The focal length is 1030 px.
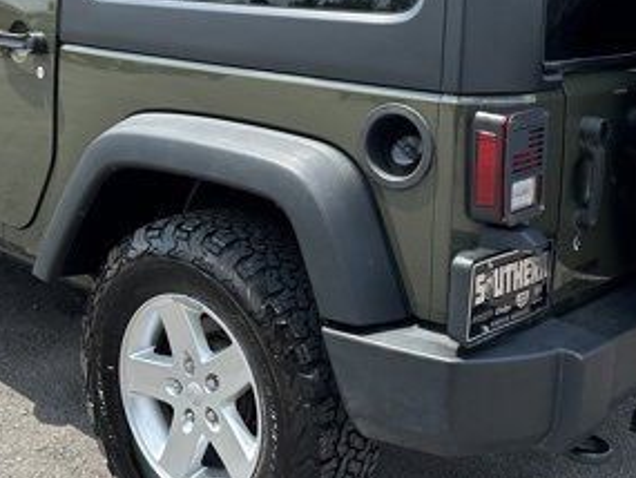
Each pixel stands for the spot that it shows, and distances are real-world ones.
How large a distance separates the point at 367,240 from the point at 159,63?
0.82 m

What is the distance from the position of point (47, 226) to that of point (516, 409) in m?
1.52

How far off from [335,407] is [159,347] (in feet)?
2.02

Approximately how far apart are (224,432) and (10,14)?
4.82 feet

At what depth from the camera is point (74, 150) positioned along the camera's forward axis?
2.99 meters

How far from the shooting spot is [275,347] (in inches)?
94.4

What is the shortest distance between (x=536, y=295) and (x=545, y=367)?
0.56 ft

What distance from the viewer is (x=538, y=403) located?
2.28 meters

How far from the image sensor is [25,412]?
11.7 feet

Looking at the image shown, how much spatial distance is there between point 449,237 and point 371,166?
23 centimetres

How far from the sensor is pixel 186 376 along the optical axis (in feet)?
8.77

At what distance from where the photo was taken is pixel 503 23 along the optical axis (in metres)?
2.14

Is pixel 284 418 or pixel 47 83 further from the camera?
pixel 47 83

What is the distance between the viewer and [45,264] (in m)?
2.98

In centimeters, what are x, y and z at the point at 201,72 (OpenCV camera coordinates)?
(-29, -42, 258)

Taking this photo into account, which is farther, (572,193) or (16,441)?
(16,441)

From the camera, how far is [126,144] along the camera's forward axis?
8.66ft

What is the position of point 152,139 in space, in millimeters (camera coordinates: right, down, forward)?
(-417, -251, 2579)

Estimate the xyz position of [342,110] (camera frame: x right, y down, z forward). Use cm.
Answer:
(6, -29, 231)

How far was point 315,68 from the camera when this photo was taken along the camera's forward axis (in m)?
2.35
